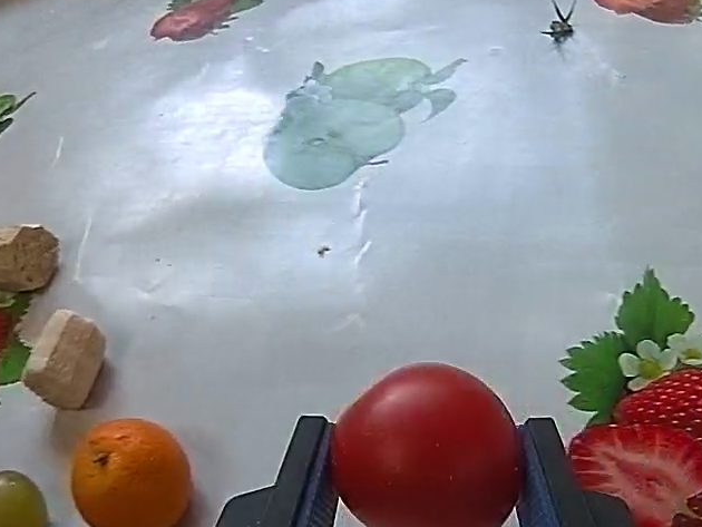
Operator: Estimate the red tomato at pixel <425, 456>'s real width, not how big it looks in the image.
Robot: Approx. 3 cm.
Operator: Where along the depth axis is the orange at pixel <127, 470>, counting from the camera?
Robot: Approx. 16 cm.
Operator: How far apart are the orange at pixel <127, 470> and the red tomato at pixel <425, 456> in real space, point to point?
Robot: Approx. 10 cm.
